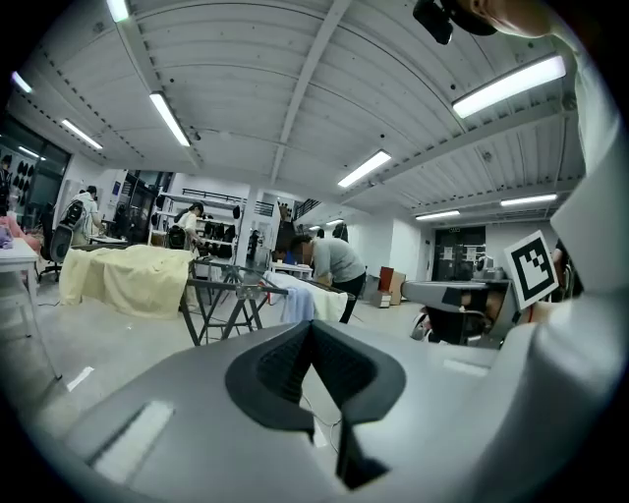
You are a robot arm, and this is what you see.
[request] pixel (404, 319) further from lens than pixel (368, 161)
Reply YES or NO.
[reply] YES
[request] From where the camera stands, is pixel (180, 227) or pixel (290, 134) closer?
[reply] pixel (180, 227)
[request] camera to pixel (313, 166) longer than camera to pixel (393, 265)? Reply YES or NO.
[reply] NO
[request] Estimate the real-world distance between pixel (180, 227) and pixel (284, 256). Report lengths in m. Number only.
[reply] 2.04
